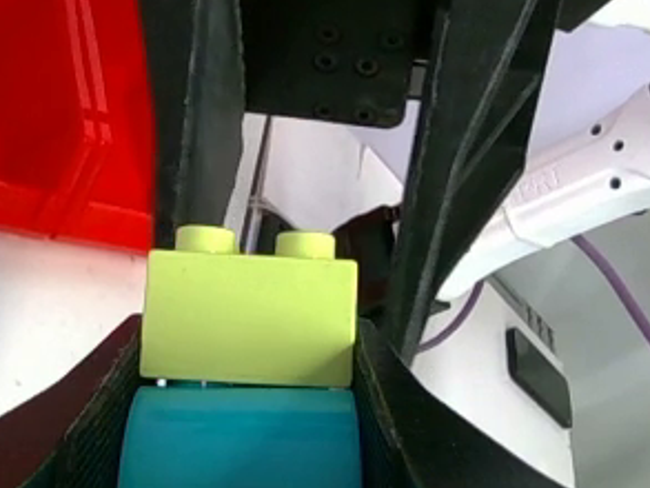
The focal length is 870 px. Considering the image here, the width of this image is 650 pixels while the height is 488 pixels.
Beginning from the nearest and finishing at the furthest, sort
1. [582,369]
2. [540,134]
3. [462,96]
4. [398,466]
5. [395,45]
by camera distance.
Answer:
[398,466] < [462,96] < [395,45] < [540,134] < [582,369]

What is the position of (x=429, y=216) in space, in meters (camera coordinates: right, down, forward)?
(0.018, -0.005, 0.155)

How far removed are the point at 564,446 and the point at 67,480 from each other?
1072 millimetres

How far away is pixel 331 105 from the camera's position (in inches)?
8.14

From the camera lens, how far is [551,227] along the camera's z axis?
0.533 meters

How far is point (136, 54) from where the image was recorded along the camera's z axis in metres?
0.615

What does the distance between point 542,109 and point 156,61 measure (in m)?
0.762

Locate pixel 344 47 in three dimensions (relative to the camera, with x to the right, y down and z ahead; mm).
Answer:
(4, -44, 195)

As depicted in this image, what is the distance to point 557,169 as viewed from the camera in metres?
0.518

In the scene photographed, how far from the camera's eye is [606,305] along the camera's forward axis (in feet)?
3.987

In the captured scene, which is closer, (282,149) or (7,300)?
(7,300)

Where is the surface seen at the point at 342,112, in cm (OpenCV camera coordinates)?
(0.4, -3.2, 20.8)

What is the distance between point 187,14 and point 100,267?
42.5cm

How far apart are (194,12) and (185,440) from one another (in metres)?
0.081

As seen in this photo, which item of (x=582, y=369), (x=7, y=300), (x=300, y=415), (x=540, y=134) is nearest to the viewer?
(x=300, y=415)

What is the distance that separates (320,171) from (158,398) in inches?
28.10

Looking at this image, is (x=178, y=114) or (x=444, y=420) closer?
(x=444, y=420)

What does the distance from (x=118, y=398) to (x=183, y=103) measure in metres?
0.065

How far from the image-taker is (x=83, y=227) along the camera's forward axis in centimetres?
51.0

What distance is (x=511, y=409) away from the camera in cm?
99.5

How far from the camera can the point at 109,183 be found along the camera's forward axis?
22.70 inches

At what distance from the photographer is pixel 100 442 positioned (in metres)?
0.098

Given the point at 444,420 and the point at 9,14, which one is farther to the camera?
the point at 9,14
